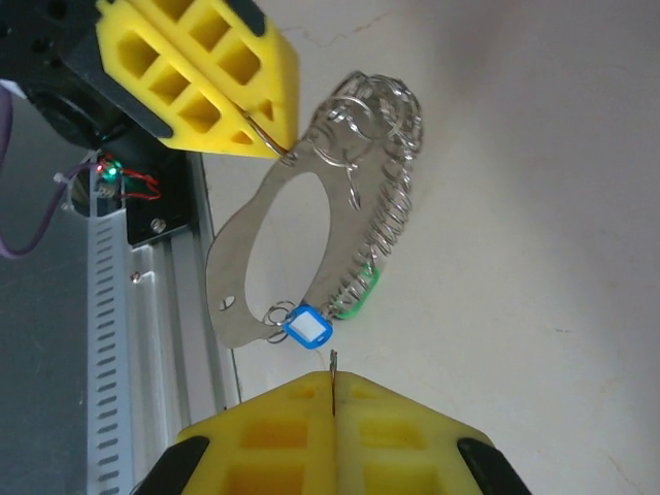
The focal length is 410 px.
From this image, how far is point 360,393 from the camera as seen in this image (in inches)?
3.19

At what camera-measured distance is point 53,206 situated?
417 millimetres

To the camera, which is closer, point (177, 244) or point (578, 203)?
point (578, 203)

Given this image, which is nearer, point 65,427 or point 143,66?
point 143,66

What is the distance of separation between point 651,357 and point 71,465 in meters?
0.41

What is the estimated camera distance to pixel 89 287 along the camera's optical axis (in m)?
0.38

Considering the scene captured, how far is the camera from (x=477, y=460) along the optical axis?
0.06 meters

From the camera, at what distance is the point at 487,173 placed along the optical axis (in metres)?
0.32

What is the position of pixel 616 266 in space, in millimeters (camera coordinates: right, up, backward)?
(195, -13, -272)

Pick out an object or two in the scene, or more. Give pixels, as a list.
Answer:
- keyring [225, 270]
- blue key [307, 328]

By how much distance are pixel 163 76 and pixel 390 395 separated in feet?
0.36

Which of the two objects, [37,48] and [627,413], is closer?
[37,48]

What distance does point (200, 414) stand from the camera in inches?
11.87

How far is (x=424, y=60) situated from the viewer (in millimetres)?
385

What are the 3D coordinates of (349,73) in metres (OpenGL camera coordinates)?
(0.021, 0.173, -0.402)

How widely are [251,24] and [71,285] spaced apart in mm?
359

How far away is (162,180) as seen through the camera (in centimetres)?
38.8

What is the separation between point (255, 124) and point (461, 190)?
23.3 centimetres
